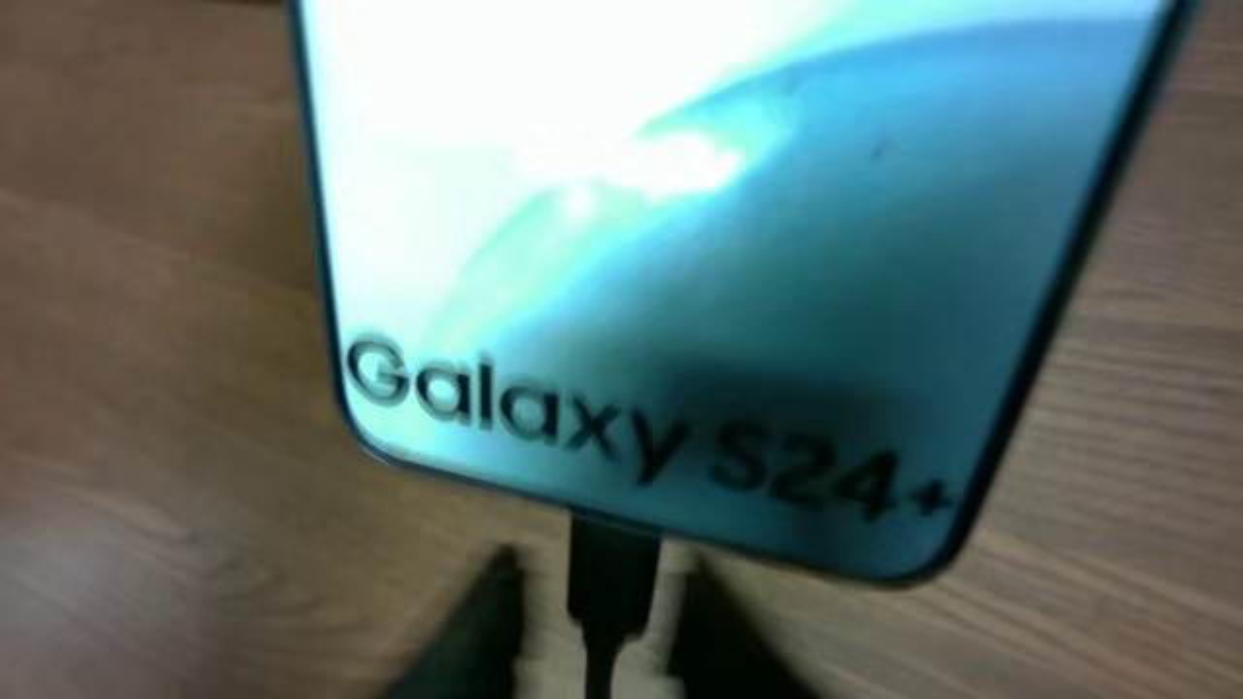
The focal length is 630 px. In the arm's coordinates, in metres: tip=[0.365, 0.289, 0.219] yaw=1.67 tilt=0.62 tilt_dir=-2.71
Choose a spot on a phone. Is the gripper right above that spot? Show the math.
Phone: at (709, 222)
Spot straight below the gripper: (724, 487)
Gap right in the image: about 0.019 m (as if seen from straight overhead; perspective puts the point's pixel left of the landing spot)
Gap up in the image: about 0.039 m
Image right, in the arm's axes = (cos(yaw), sin(yaw)) = (cos(1.67), sin(1.67)) = (-0.099, 0.995)
Image up, in the arm's axes = (-sin(yaw), cos(yaw)) = (-0.995, -0.099)
Move = gap right * image right + gap up * image up = 0.019 * (-0.099, 0.995) + 0.039 * (-0.995, -0.099) = (-0.041, 0.015) m
Target = tip + move = (0.365, 0.289) + (-0.041, 0.015) = (0.324, 0.304) m
Distance to move = sqrt((-0.041)^2 + 0.015^2) = 0.044 m
Lined up (within 0.02 m)? 0.044 >= 0.02, so no
